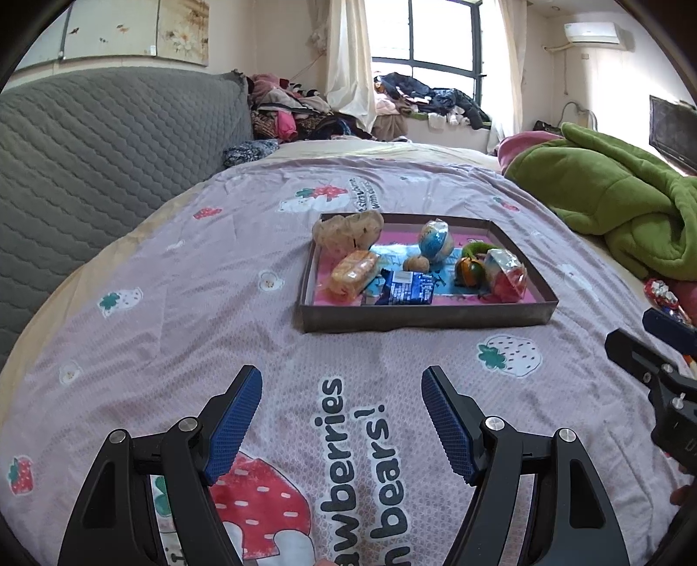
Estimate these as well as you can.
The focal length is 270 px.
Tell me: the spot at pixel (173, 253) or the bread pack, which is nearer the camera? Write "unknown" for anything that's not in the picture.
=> bread pack
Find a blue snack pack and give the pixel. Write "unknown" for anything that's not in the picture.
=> (407, 287)
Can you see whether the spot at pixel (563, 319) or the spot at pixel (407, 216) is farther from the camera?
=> spot at pixel (407, 216)
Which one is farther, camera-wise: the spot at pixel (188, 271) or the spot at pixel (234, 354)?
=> spot at pixel (188, 271)
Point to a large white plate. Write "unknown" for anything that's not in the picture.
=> unknown
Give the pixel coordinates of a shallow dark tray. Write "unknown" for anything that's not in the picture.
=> (426, 317)
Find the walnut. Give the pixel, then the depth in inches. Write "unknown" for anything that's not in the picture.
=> (415, 263), 12.2 in
